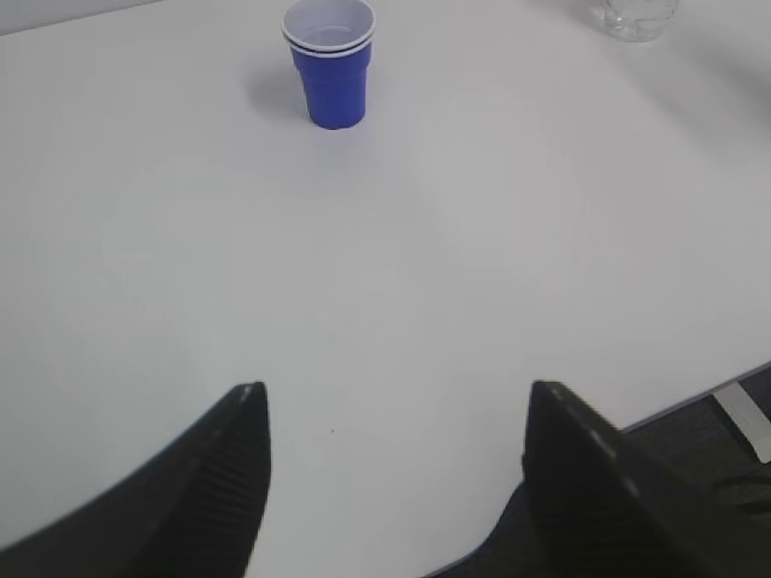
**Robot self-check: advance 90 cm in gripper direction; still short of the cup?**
no

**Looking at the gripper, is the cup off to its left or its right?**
left

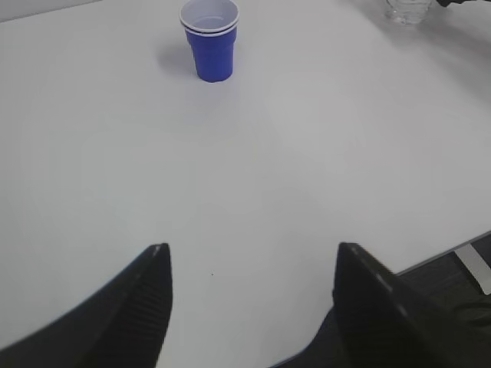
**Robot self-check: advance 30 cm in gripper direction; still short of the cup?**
yes

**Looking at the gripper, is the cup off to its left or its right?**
left

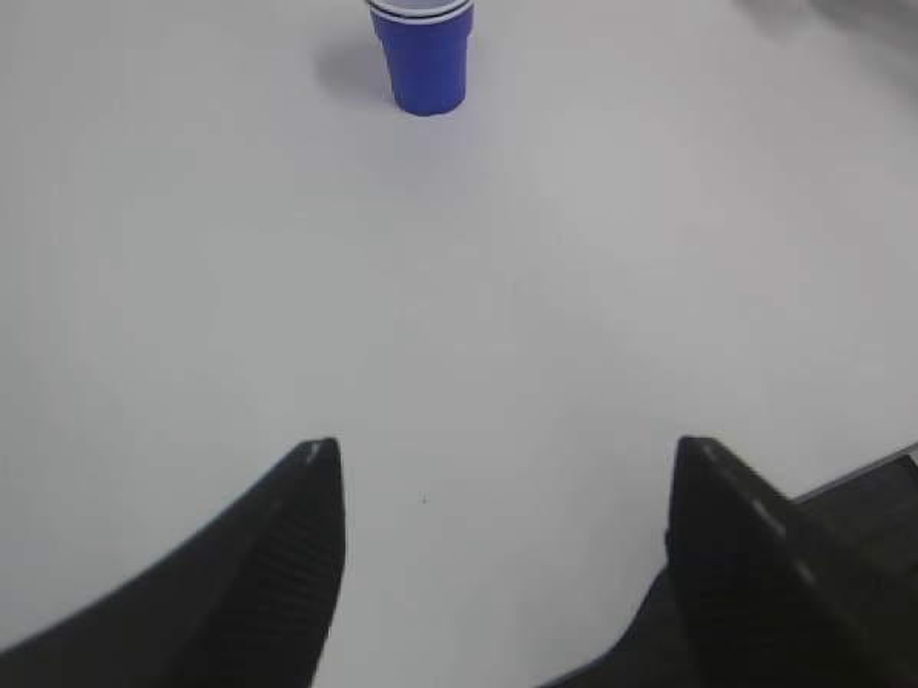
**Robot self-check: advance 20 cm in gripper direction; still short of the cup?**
yes

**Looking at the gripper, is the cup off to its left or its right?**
left

